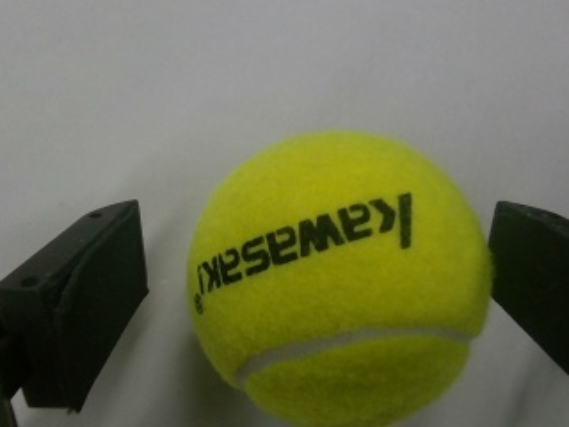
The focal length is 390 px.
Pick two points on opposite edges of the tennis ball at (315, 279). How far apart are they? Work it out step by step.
Actual size ≈ 5.1 cm
Opposite edges: (189, 279), (491, 279)
Size in pixels = 491 − 189 = 302 px
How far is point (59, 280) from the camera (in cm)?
6.3
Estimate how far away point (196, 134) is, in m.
0.129
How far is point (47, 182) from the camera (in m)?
0.112
